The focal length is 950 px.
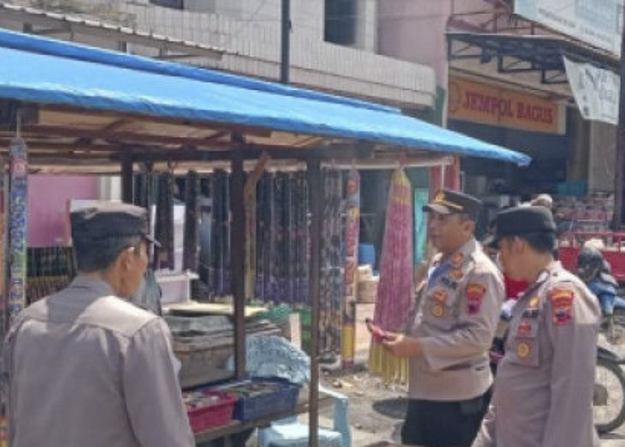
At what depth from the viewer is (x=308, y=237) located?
18.5 ft

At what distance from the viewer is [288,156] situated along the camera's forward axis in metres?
5.27

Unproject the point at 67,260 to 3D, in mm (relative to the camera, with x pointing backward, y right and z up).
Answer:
(-6357, -1593, -244)

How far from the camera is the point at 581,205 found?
60.0 feet

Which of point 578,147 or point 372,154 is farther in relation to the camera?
point 578,147

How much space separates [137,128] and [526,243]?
214 centimetres

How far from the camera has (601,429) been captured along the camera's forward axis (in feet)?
24.1

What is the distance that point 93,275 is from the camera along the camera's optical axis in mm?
2530

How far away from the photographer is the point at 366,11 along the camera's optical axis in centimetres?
1550

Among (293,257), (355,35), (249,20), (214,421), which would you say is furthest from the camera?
(355,35)

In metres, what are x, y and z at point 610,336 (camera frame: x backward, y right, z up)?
(-10.62, 3.43, -1.29)

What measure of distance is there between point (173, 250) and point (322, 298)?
1300 millimetres

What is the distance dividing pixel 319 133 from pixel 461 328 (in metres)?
1.05

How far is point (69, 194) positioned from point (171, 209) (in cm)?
439

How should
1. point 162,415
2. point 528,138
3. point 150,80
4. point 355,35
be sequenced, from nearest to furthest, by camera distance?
point 162,415 < point 150,80 < point 355,35 < point 528,138

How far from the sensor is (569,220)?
1733 cm

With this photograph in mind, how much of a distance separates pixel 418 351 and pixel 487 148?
67.7 inches

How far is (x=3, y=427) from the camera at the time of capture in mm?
3161

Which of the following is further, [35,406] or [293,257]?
[293,257]

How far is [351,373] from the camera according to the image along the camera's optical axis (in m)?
9.01

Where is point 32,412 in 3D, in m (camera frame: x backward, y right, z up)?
(-2.47, -0.71, -0.48)

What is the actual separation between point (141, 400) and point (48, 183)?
7.95 meters

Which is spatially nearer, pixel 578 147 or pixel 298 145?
pixel 298 145
